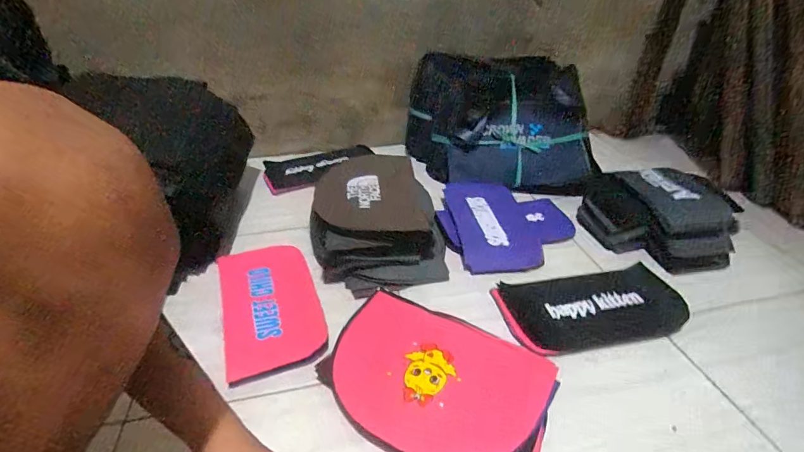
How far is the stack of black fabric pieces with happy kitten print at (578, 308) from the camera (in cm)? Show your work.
Edge pixels: (505, 322), (683, 297)
Actual span ~ 30.3 cm
Span in the image = sqrt((683 - 505)**2 + (322 - 297)**2) = 180 px
Focal length ~ 410 px
Depth = focal length * actual span / span in the image = 410 * 30.3 / 180 = 69.0 cm
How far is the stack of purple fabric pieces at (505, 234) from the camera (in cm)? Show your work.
Edge pixels: (443, 228), (575, 228)
Actual span ~ 28.8 cm
Span in the image = 575 - 443 = 132 px
Depth = focal length * actual span / span in the image = 410 * 28.8 / 132 = 89.5 cm
